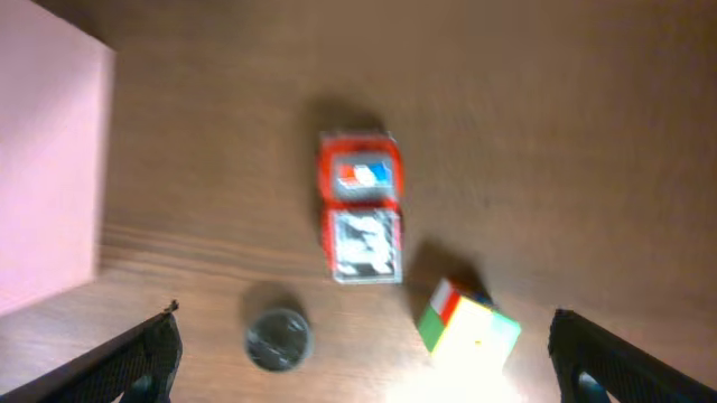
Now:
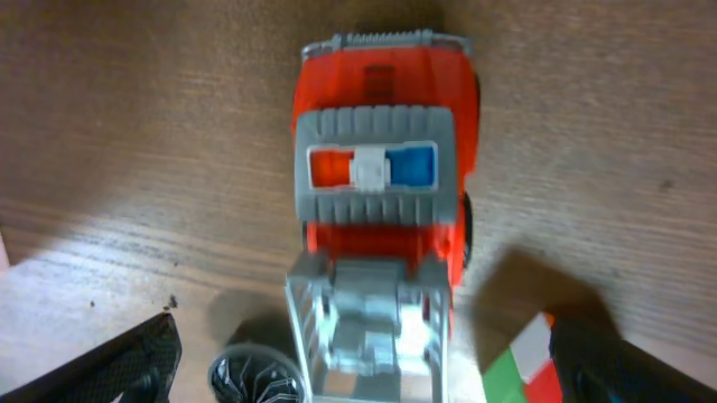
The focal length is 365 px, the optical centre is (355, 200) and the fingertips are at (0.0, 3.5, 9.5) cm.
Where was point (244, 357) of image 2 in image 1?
[277, 316]
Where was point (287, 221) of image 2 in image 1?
[303, 233]
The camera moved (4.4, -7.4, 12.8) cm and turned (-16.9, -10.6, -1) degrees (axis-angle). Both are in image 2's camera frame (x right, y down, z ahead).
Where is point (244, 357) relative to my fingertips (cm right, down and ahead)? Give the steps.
Match in image 1: (277, 316)
Lens distortion: small
Without the rotation = (277, 316) rotated by (16.9, 10.6, 1) degrees = (347, 202)
Disparity in y = 202 - 357 = -155 px
Pixels from centre = 202 - 200 = 2 px
Depth = (focal length × move down - pixels from centre × move ahead) / disparity = (365 × (-7.4) - 2 × 12.8) / (-155) = (-2701 - 25.6) / (-155) = -2726.6 / (-155) = 17.6 cm
Right of the camera = (x - centre x) × depth / focal length = (244 - 355) × 17.6 / 365 = -5.4 cm
Down from the camera = (y - centre y) × depth / focal length = (357 - 200) × 17.6 / 365 = 7.6 cm
From the fingertips = (right, down, depth) - fingertips = (-5.4, 7.6, 17.6) - (0.0, 3.5, 9.5) = (-5.4, 4.1, 8.1) cm
If I closed now, would that point be between the fingertips? no
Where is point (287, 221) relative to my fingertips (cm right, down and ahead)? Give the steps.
Match in image 1: (303, 233)
Lens distortion: small
Without the rotation = (303, 233) rotated by (16.9, 10.6, 1) degrees = (371, 124)
Disparity in y = 124 - 221 = -97 px
Pixels from centre = 124 - 200 = -76 px
Depth = (focal length × move down - pixels from centre × move ahead) / disparity = (365 × (-7.4) - (-76) × 12.8) / (-97) = (-2701 - (-972.8)) / (-97) = -1728.2 / (-97) = 17.8 cm
Right of the camera = (x - centre x) × depth / focal length = (287 - 355) × 17.8 / 365 = -3.3 cm
Down from the camera = (y - centre y) × depth / focal length = (221 - 200) × 17.8 / 365 = 1.0 cm
From the fingertips = (right, down, depth) - fingertips = (-3.3, 1.0, 17.8) - (0.0, 3.5, 9.5) = (-3.3, -2.5, 8.3) cm
If I closed now, would that point be between the fingertips? no
